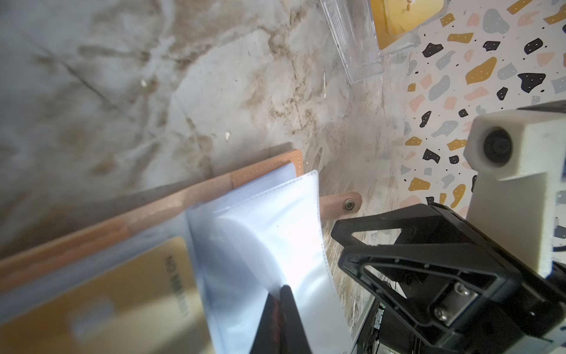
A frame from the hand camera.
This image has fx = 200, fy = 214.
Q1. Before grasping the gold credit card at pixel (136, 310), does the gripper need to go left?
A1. yes

